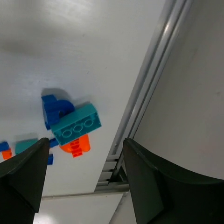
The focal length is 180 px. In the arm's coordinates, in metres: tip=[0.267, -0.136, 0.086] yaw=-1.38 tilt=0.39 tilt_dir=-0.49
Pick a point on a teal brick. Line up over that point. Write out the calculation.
Teal brick: at (76, 124)
Where the gripper would land: (65, 88)
Gap right in the image ≈ 0.008 m
Gap up in the image ≈ -0.041 m
Image right, in the arm's axes = (cos(yaw), sin(yaw)) = (cos(-1.38), sin(-1.38)) = (0.190, -0.982)
Image up, in the arm's axes = (-sin(yaw), cos(yaw)) = (0.982, 0.190)
Move = gap right * image right + gap up * image up = 0.008 * (0.190, -0.982) + (-0.041) * (0.982, 0.190) = (-0.039, -0.016) m
Target = tip + move = (0.267, -0.136) + (-0.039, -0.016) = (0.228, -0.152) m
Length of the move = sqrt((-0.039)^2 + (-0.016)^2) = 0.042 m
Lined up to begin with (within 0.02 m)? 0.042 >= 0.02, so no
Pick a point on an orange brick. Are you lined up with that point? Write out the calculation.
Orange brick: at (76, 147)
Where the gripper would land: (65, 88)
Gap right in the image ≈ 0.009 m
Gap up in the image ≈ -0.093 m
Image right, in the arm's axes = (cos(yaw), sin(yaw)) = (cos(-1.38), sin(-1.38)) = (0.190, -0.982)
Image up, in the arm's axes = (-sin(yaw), cos(yaw)) = (0.982, 0.190)
Move = gap right * image right + gap up * image up = 0.009 * (0.190, -0.982) + (-0.093) * (0.982, 0.190) = (-0.090, -0.027) m
Target = tip + move = (0.267, -0.136) + (-0.090, -0.027) = (0.177, -0.163) m
Length of the move = sqrt((-0.090)^2 + (-0.027)^2) = 0.094 m
Lined up (within 0.02 m)? 0.094 >= 0.02, so no
